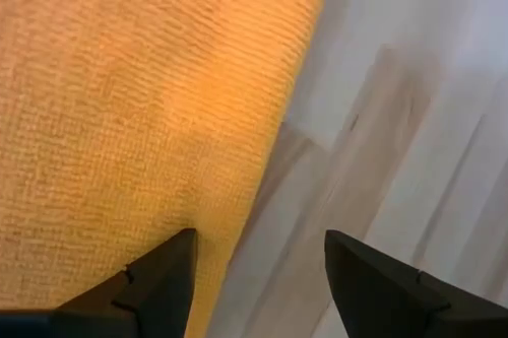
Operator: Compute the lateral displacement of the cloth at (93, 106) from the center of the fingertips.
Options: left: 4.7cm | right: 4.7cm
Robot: left: 4.7cm
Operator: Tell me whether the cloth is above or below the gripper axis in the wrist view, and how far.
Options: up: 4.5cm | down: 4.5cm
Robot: up: 4.5cm
